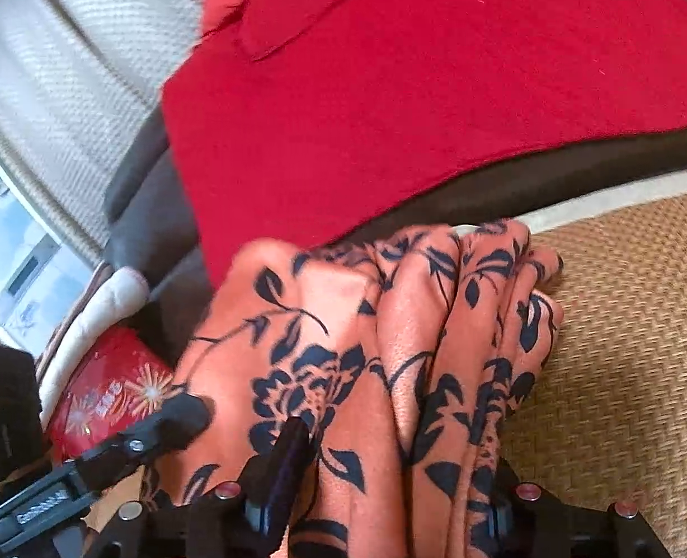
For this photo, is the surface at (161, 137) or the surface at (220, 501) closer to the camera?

surface at (220, 501)

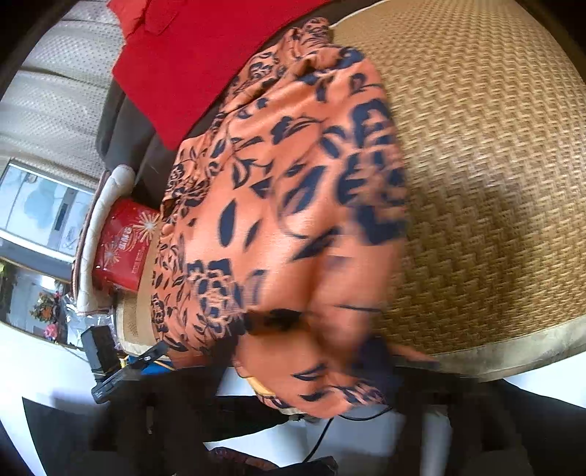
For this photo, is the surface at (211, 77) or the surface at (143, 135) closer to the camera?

surface at (211, 77)

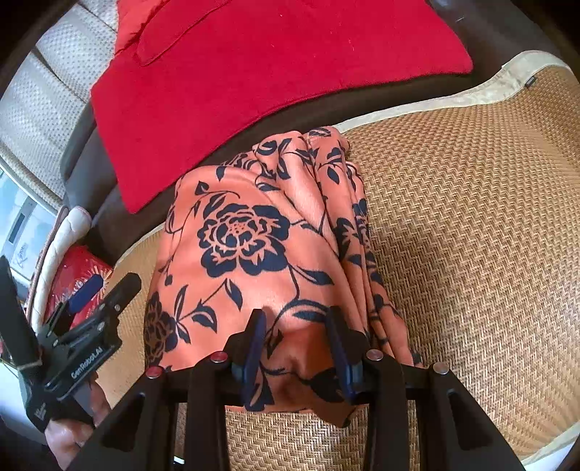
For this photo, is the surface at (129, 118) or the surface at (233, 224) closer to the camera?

surface at (233, 224)

